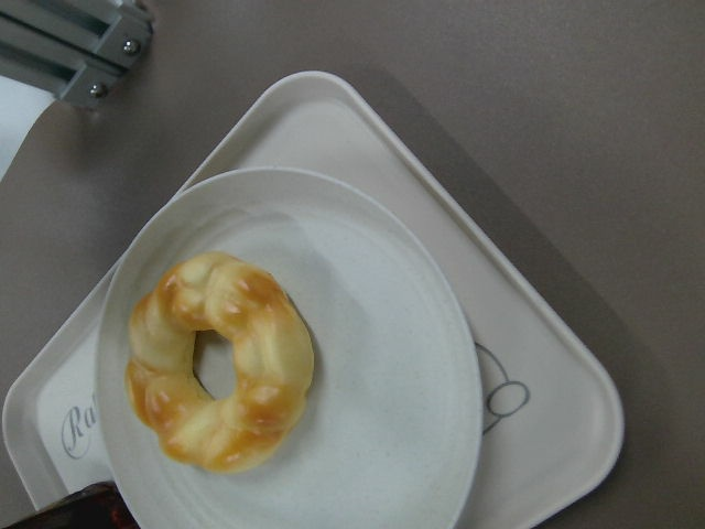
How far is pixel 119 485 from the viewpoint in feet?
0.905

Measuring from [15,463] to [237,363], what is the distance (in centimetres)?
21.7

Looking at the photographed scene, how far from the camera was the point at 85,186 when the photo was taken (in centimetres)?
32.1

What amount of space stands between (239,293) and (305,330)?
0.036 metres

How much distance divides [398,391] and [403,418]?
0.012 m

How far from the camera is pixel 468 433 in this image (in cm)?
21.4

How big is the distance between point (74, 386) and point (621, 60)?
347 mm

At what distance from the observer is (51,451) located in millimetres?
331

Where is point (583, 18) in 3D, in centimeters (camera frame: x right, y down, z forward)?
(9.3, -9.9, 20.6)

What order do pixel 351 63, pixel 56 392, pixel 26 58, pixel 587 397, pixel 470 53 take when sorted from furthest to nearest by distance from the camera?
pixel 56 392 > pixel 26 58 > pixel 351 63 > pixel 470 53 > pixel 587 397

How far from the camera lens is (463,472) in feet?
0.694

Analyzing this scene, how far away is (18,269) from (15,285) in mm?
11

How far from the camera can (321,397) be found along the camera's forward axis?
0.247 metres

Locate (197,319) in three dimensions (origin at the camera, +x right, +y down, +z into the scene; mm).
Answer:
(-76, 27, 248)

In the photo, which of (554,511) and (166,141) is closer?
(554,511)

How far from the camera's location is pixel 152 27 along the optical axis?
0.300 metres

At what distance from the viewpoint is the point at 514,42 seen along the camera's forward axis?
21.6cm

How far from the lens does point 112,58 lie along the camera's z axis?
11.64 inches

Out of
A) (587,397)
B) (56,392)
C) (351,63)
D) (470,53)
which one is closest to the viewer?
(587,397)

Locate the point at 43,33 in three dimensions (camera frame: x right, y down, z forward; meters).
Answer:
(-0.162, -0.120, 0.265)

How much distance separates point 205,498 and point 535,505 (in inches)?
6.69

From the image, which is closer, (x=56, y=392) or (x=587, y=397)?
(x=587, y=397)
